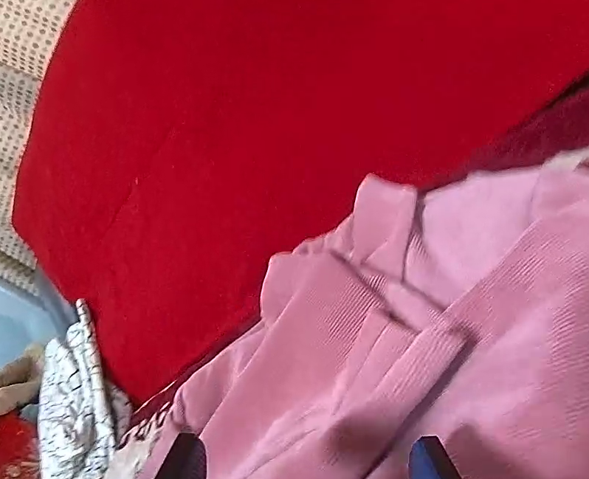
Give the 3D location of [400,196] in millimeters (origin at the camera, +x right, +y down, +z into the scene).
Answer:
(66, -28, 278)

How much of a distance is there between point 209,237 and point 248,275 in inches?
2.72

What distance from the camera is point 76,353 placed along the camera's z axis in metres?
0.824

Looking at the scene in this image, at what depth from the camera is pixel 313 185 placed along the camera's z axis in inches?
17.03

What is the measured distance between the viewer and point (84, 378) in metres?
0.782

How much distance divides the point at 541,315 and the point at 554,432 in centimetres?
4.0

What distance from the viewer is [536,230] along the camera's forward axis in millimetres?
155

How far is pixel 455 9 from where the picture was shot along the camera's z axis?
0.981 ft

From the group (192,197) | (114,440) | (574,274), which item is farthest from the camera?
(114,440)

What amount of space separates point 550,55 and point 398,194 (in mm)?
156

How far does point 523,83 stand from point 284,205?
0.259 metres

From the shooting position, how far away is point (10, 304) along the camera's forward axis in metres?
1.230

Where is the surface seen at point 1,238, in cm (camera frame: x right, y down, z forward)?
(-89.6, -4.0, 118.9)

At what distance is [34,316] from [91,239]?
2.506 feet

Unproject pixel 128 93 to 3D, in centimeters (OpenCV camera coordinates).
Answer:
(-21.4, -19.7, 54.6)

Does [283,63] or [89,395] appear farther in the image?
[89,395]

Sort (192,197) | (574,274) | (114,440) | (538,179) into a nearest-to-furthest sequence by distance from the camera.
(574,274) < (538,179) < (192,197) < (114,440)

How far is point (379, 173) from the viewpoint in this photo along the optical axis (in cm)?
38.7

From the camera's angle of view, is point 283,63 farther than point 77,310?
No

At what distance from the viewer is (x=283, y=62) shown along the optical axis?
411mm

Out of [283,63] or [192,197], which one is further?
[192,197]

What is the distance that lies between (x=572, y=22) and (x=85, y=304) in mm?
882

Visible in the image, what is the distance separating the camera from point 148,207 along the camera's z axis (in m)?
0.590
